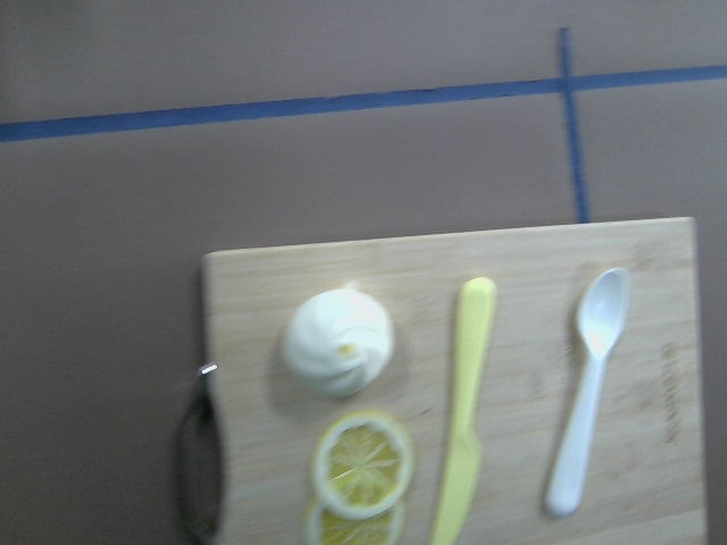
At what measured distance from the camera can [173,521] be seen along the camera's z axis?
1.003ft

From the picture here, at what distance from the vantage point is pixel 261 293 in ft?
1.007

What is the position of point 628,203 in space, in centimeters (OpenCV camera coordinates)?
(18.9, -5.1, 37.6)

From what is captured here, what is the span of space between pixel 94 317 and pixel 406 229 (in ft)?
0.630

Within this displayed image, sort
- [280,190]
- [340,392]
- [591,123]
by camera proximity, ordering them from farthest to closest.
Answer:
[591,123], [280,190], [340,392]

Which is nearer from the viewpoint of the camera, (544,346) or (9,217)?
(9,217)

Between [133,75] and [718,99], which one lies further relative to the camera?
[718,99]

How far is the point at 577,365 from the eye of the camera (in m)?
0.352

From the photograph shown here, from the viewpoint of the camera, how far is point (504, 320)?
34.1cm

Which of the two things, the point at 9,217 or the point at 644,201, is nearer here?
the point at 9,217

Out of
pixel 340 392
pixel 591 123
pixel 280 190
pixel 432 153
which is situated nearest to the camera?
pixel 340 392

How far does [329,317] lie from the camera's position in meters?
0.284

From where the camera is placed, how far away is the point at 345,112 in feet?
1.097

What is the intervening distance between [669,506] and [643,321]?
5.17 inches

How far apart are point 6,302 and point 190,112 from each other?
0.485 ft

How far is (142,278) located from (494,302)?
0.706 feet

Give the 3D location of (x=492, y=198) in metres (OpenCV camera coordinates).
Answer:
(0.086, -0.052, 0.354)

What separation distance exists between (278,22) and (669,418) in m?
0.372

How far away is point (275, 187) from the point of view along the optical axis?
1.062ft

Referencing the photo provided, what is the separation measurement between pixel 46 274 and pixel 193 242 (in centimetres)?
8.1

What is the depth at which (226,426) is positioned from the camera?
0.990 ft

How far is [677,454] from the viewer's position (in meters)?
0.370

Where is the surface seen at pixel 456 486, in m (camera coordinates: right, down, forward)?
(0.057, 0.132, 0.330)
